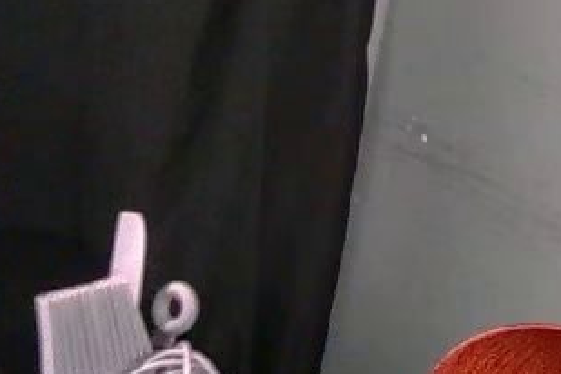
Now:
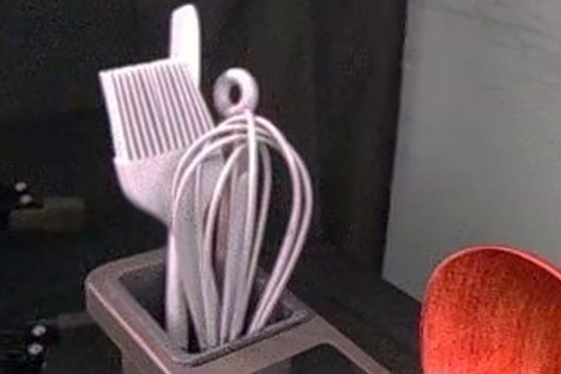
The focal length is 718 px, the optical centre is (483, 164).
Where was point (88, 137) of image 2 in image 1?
[17, 262]
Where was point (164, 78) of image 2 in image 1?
[103, 301]
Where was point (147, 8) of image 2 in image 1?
[93, 129]
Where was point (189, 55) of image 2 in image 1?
[131, 271]
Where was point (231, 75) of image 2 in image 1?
[173, 289]
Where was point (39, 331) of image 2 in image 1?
out of view
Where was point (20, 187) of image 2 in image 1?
out of view
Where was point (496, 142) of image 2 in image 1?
[440, 284]
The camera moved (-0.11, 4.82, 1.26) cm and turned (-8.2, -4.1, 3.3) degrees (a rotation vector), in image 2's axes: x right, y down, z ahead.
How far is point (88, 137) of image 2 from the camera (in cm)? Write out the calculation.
Same point in image 1: (17, 262)
Lens distortion: too large to triangulate
Depth by eye ~ 74.7 cm
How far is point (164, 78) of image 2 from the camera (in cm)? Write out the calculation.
Same point in image 1: (103, 301)
Lens distortion: small
Corrected for the turn = (103, 301) rotated by (8.2, 4.1, -3.3) degrees = (178, 213)
Parallax in y = 213 - 78 = 135 px
Pixels from centre = 213 - 164 = 49 px
Depth = (focal length * move down - pixels from centre * move ahead) / parallax = (718 * 4.82 - 49 * 1.26) / 135 = (3460.76 - 61.74) / 135 = 3399.02 / 135 = 25.2 cm
